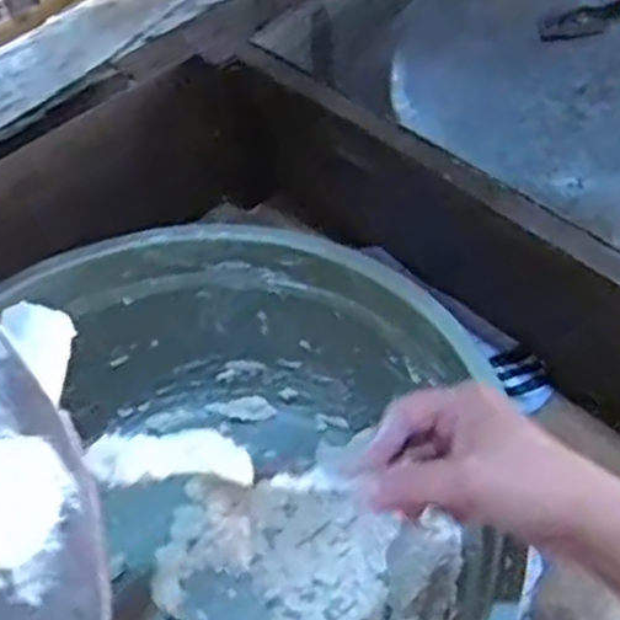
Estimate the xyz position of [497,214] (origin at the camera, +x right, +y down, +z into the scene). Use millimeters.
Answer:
(135, -68, 646)

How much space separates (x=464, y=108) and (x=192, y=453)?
1.810ft

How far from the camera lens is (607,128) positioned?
81.8 cm

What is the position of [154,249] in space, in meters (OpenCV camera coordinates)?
(-0.113, -0.046, 0.685)

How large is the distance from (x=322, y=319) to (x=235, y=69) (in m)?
0.245

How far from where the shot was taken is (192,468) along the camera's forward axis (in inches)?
16.16

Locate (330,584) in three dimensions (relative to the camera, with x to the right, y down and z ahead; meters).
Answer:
(0.016, 0.190, 0.660)

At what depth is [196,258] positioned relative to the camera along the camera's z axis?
70.0cm

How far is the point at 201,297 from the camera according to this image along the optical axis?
2.309 ft

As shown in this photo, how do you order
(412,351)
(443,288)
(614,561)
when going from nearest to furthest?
1. (614,561)
2. (412,351)
3. (443,288)

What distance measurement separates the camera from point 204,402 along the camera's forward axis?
77.8 cm

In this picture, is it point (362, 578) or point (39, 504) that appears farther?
point (362, 578)

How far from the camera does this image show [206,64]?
798 millimetres

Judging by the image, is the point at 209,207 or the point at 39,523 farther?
the point at 209,207

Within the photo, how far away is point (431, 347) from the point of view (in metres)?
0.626

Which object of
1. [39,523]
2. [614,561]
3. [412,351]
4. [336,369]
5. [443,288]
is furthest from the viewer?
[443,288]

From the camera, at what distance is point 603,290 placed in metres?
0.606

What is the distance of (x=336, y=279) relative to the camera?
0.655 m

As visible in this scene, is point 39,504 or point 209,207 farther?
point 209,207

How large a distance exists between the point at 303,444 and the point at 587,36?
19.07 inches

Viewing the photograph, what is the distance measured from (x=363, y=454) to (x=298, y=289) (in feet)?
0.753

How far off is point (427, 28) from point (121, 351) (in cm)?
44.4

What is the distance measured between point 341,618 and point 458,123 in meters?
0.454
